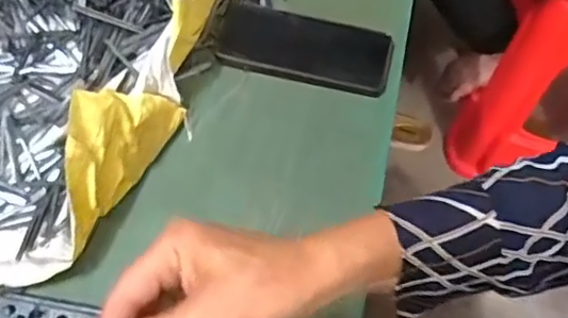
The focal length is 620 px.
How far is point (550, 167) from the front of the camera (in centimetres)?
37.4

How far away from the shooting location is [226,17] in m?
0.637

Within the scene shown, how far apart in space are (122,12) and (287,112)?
19.4 centimetres

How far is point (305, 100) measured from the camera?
0.584 m

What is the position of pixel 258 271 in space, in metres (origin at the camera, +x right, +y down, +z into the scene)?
(-0.013, 0.057, 0.316)

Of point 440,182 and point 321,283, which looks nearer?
point 321,283

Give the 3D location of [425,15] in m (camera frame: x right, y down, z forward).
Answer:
(0.286, -0.291, 1.255)

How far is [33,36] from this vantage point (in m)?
0.602

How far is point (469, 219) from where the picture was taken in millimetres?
354

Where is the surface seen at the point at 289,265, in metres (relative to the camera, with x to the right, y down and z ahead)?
(0.003, 0.055, 0.322)

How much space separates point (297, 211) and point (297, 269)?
0.229 meters

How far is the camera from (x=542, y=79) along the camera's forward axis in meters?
1.031

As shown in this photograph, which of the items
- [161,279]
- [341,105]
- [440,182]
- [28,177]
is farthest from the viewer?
[440,182]

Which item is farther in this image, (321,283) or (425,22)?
(425,22)

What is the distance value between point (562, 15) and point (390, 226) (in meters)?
0.732

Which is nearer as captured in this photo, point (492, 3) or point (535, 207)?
point (535, 207)

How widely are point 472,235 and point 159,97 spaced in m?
0.298

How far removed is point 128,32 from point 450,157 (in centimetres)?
80.0

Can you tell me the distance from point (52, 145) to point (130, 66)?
0.341ft

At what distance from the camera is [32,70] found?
22.62 inches

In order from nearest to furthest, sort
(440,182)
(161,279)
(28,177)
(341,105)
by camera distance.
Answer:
(161,279) < (28,177) < (341,105) < (440,182)

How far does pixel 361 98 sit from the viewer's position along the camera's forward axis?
23.20 inches

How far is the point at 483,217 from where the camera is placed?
35.5 centimetres
